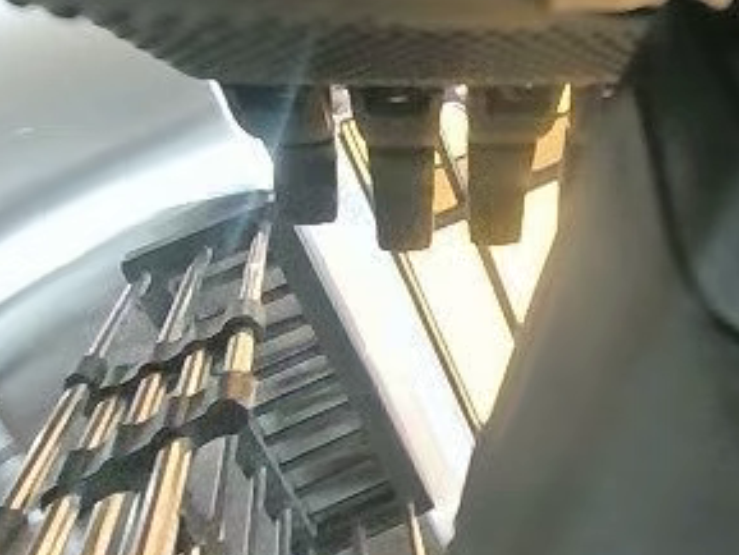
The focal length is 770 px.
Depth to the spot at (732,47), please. 5.0cm
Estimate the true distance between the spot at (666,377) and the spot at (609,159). 1.6cm
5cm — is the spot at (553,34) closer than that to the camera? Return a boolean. false
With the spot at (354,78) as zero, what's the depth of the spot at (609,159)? -3.1cm
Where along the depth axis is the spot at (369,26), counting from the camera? 7.2cm
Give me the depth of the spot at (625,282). 5.3cm
